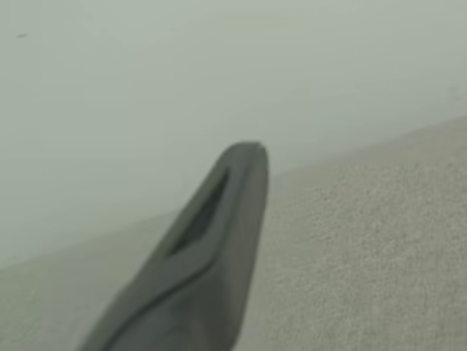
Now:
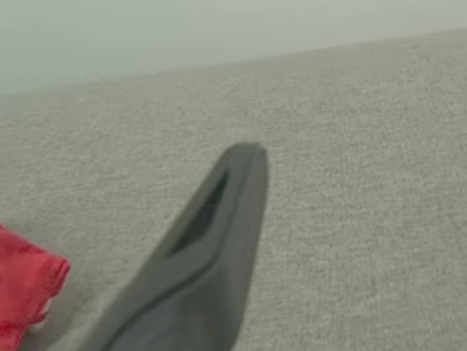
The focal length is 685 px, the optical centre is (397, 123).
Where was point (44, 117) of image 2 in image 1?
[328, 189]
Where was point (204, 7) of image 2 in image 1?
[442, 59]
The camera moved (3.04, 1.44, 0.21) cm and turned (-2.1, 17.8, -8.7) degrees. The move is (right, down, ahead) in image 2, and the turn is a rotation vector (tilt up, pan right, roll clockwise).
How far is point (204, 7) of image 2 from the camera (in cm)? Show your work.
Match in image 1: (442, 59)
Lens distortion: small
With the camera's turn undone = (442, 59) rotated by (2.1, -17.8, 8.7) degrees = (238, 23)
Shift in x = 238 - 204 = 34 px
Pixels from centre = 238 - 397 = -159 px
Depth = (focal length * move right - pixels from centre * move ahead) / shift = (685 * 3.04 - (-159) * 0.21) / 34 = (2082.4 - (-33.39)) / 34 = 2115.79 / 34 = 62.2 cm
